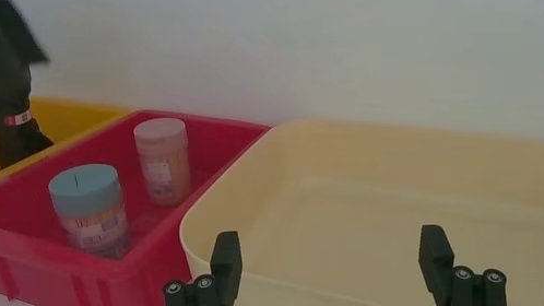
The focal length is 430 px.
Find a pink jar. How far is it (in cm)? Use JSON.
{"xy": [162, 138], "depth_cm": 41.3}
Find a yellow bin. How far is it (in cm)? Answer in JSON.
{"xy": [67, 120], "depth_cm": 54.0}
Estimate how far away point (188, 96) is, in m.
0.512
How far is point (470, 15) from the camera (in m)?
0.386
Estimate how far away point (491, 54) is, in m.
0.395
